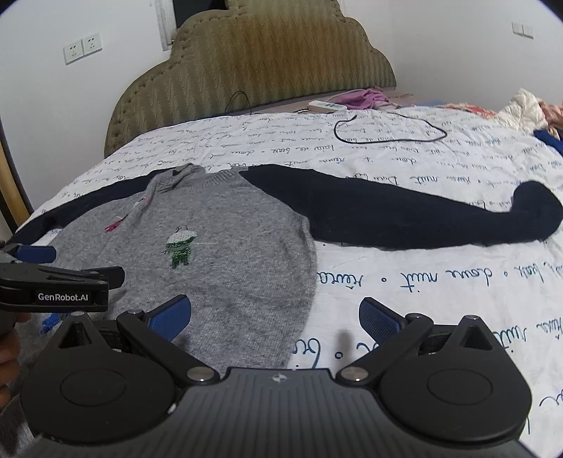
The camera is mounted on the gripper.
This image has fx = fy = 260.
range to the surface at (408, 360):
5.8 centimetres
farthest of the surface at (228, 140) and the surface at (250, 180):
the surface at (228, 140)
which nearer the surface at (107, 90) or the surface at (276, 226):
the surface at (276, 226)
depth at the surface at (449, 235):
22.4 centimetres
